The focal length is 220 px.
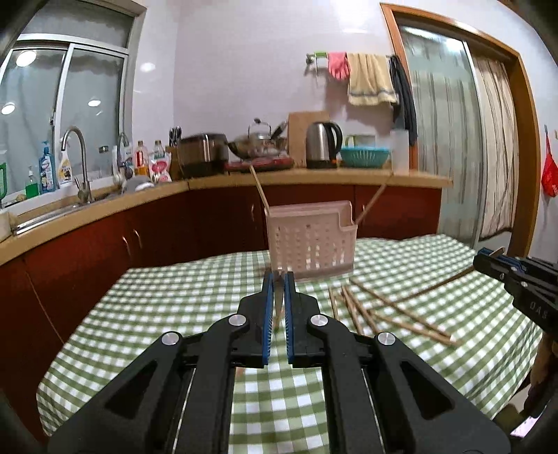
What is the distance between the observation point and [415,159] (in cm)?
107.4

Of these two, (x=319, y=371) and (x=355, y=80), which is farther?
(x=355, y=80)

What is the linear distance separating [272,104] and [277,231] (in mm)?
1159

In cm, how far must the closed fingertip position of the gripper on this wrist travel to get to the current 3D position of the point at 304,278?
31.2

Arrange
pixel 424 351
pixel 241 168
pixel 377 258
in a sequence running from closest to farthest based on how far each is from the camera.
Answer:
pixel 424 351
pixel 377 258
pixel 241 168

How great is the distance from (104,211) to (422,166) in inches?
72.24

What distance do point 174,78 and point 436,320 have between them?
2.10 m

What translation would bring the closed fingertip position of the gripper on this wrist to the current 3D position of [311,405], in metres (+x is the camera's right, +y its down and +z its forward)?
(0.035, 0.162, 0.042)

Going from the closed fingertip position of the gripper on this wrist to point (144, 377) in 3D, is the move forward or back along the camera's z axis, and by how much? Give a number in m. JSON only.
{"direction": "back", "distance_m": 0.089}

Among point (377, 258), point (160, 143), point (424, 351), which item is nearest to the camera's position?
point (424, 351)

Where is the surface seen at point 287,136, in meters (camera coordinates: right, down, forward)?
(0.053, -0.566, 1.280)

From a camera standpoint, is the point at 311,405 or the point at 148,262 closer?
the point at 311,405

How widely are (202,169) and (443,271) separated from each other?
1069mm

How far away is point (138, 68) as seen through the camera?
0.97 m

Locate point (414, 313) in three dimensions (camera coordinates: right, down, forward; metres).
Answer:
(0.227, 0.148, 0.288)

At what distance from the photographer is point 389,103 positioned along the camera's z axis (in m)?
1.02

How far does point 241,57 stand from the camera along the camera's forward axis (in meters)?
1.17

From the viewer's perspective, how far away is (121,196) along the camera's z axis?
0.57 metres

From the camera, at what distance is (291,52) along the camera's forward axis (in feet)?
3.57

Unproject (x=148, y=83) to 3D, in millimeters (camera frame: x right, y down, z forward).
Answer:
(-959, -1039, 1093)

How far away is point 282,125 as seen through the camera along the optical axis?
0.79 meters

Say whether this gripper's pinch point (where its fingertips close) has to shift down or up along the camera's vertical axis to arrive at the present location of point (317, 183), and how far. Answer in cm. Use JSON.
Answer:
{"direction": "up", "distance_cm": 18.8}

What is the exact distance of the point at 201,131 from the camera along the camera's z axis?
1.41 m

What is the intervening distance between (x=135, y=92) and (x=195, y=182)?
954mm

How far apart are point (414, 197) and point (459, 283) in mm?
444

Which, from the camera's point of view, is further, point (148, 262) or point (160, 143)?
point (160, 143)

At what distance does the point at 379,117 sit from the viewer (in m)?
1.09
